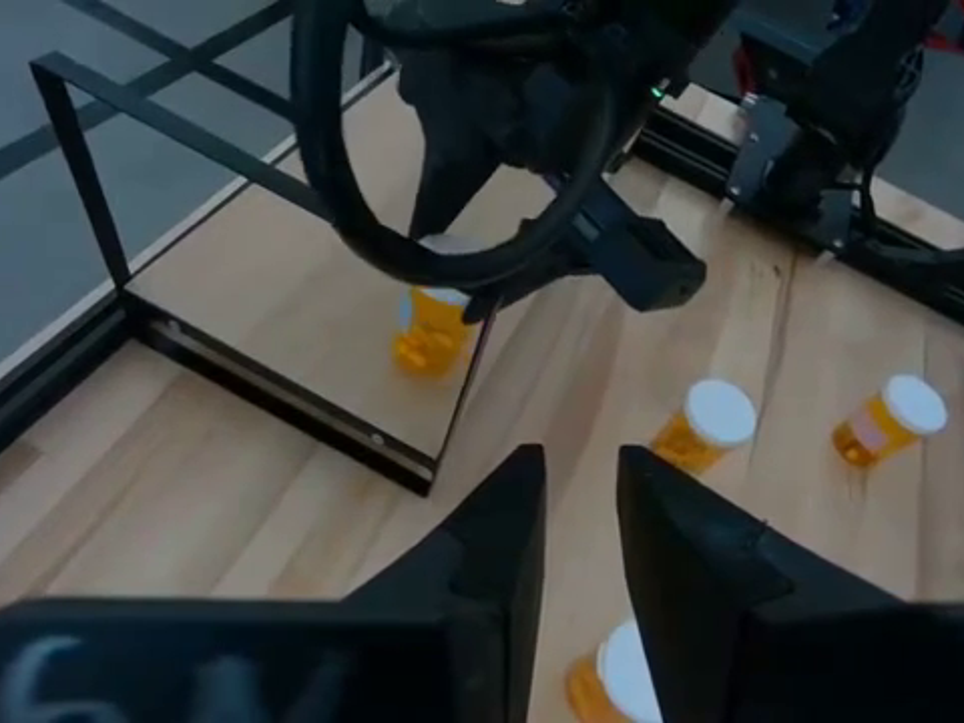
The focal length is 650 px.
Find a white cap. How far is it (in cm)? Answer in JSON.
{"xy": [717, 404], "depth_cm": 39.5}
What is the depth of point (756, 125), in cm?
67.9
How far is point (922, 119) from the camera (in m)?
2.887
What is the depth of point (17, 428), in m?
0.332
